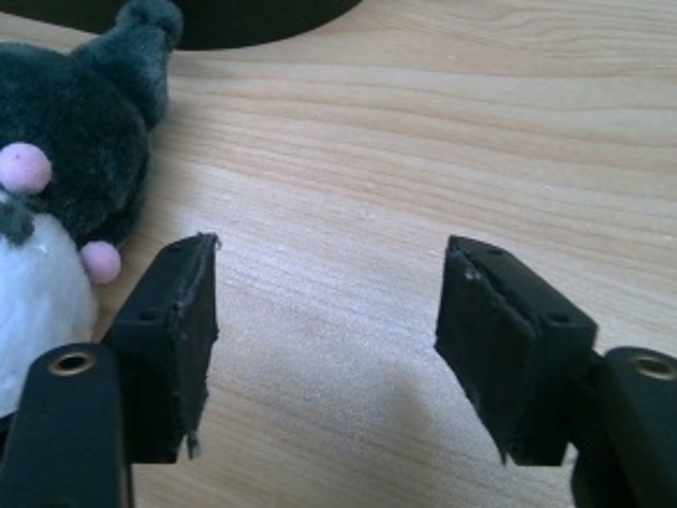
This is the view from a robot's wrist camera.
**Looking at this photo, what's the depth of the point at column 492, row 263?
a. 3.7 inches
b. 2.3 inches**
a.

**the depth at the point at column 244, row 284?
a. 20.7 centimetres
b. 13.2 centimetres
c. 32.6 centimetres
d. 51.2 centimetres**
b.

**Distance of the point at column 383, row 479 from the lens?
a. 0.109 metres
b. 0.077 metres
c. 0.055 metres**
a.

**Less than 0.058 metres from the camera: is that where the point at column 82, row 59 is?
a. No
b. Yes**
a.

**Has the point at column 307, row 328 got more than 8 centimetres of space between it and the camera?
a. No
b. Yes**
b.

